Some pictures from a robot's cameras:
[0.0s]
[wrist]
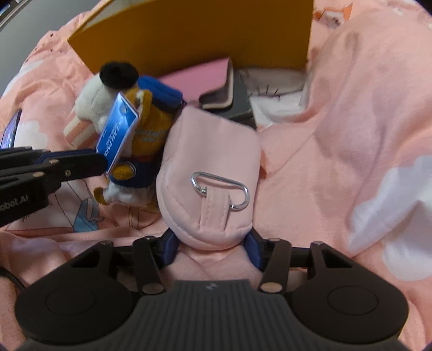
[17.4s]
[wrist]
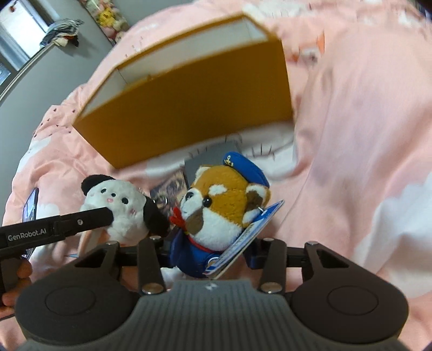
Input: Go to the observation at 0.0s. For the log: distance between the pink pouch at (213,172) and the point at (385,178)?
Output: Roughly 0.142 m in a straight line.
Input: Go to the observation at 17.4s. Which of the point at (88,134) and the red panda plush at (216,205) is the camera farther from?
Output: I'd go with the point at (88,134).
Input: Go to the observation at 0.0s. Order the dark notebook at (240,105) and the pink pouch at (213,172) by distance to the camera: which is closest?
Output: The pink pouch is closer to the camera.
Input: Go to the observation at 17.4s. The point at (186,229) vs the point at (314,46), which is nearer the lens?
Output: Looks like the point at (186,229).
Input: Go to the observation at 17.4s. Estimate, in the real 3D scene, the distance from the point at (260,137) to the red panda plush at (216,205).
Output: My estimate is 0.176 m.
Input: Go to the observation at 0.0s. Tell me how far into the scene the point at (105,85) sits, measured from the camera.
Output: About 0.164 m from the camera.
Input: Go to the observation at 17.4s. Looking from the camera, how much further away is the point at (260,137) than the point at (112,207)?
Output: Approximately 0.078 m.
